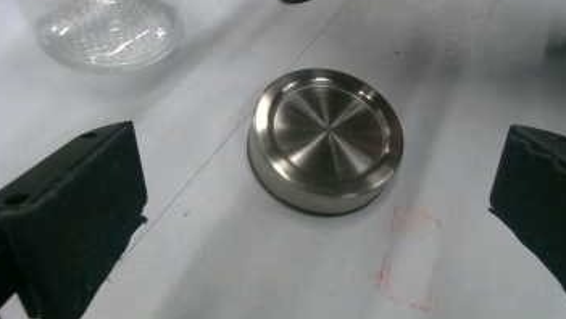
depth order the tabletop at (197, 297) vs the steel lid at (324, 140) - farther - The steel lid
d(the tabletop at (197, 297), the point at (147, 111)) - 9.2 centimeters
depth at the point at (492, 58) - 23.4 centimeters
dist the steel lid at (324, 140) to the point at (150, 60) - 10.5 centimeters
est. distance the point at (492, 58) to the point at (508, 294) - 16.0 centimeters
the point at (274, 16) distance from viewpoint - 22.1 centimeters
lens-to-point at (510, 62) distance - 23.6 centimeters
